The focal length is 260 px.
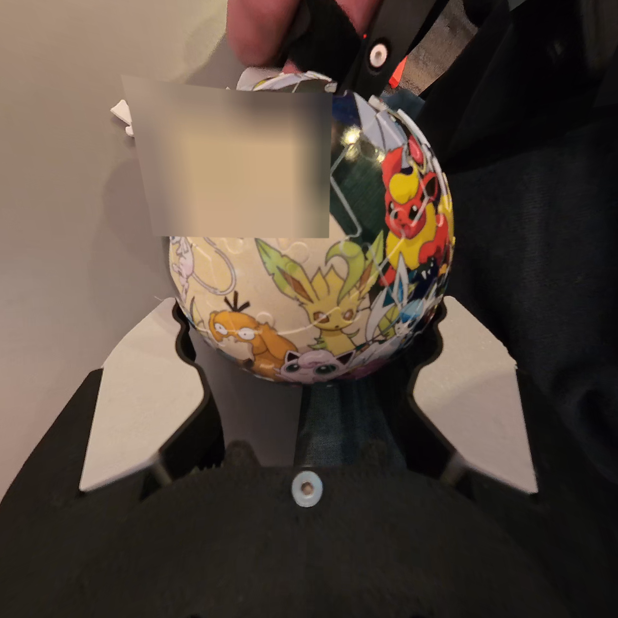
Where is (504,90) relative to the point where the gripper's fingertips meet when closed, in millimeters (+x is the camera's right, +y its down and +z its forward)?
(108, -110, 0)

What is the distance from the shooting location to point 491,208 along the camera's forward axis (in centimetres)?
16.0

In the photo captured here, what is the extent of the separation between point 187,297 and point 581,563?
106mm

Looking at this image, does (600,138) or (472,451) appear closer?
(472,451)

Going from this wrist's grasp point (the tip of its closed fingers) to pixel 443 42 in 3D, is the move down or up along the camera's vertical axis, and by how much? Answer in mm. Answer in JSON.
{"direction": "up", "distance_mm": 1474}

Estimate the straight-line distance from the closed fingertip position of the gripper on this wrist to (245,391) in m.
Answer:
0.09

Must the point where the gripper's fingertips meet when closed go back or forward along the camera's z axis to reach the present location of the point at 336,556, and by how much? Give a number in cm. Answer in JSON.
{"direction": "back", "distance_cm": 10.2}

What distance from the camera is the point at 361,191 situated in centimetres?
6.8

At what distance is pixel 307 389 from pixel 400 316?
0.17m

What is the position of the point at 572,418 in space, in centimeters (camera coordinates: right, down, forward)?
(14.8, 6.1, 14.5)

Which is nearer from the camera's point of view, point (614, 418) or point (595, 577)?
point (595, 577)

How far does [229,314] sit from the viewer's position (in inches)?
3.09

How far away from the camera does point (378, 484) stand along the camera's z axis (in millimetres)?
49

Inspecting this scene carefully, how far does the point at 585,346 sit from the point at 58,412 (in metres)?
0.28

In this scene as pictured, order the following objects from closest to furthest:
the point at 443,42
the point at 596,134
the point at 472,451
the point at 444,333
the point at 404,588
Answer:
the point at 404,588 → the point at 472,451 → the point at 444,333 → the point at 596,134 → the point at 443,42

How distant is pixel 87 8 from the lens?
15.2 centimetres

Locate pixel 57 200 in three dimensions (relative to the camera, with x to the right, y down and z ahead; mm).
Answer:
(-137, -59, 142)

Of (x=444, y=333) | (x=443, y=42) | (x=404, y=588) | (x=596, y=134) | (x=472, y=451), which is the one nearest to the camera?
(x=404, y=588)

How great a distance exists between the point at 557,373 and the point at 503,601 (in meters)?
0.15

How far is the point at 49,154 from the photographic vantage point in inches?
5.55

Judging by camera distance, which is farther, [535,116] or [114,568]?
[535,116]

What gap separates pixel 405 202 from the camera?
0.07 m

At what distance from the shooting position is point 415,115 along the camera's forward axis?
11.60 inches

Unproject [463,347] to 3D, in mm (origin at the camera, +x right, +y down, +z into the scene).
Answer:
(52, 13, 87)

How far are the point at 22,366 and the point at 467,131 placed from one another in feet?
0.93

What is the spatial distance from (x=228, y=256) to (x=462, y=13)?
2.44 metres

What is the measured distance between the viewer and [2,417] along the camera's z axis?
127mm
